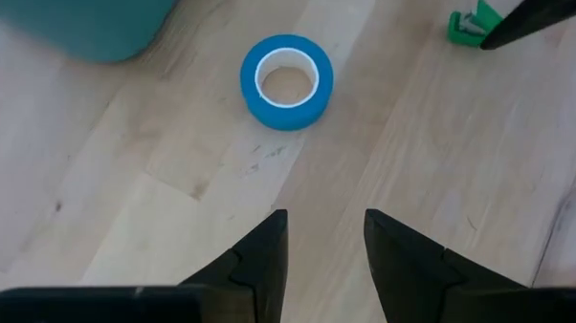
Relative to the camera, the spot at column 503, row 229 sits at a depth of 8.4 in.
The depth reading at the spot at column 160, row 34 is 9.4 in.
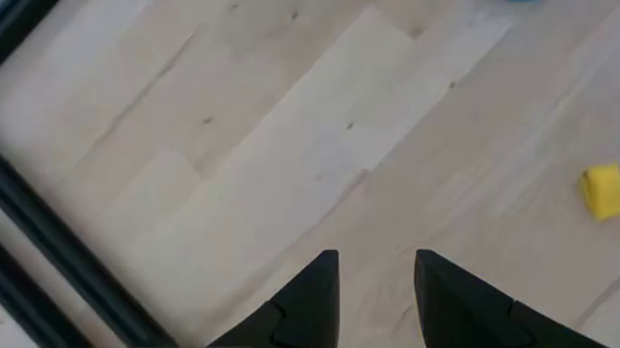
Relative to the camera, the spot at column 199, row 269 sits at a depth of 13.1 in.
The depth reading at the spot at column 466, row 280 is 3.2 in.
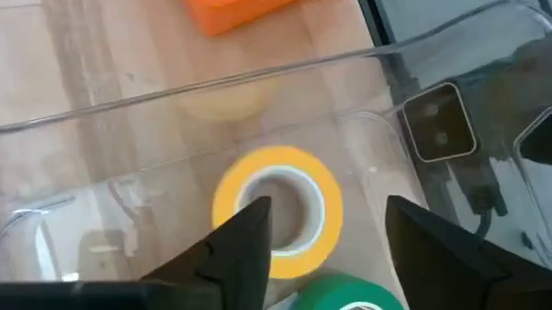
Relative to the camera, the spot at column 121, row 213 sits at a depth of 6.8 in.
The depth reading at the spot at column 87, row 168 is 6.8 in.
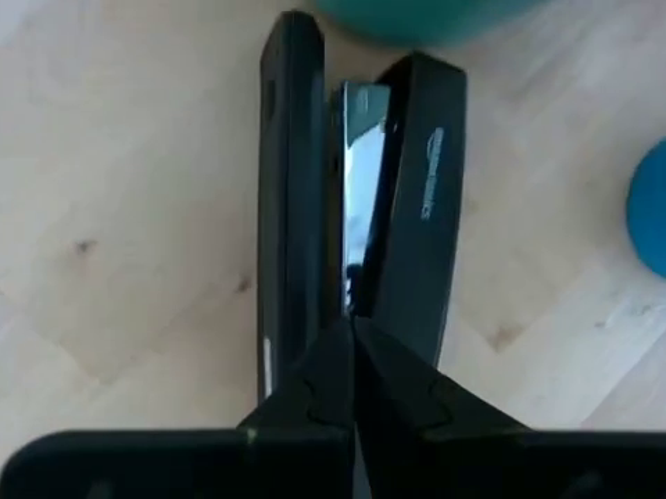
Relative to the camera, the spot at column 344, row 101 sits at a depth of 5.3 in.
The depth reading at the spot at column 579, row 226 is 7.0 in.
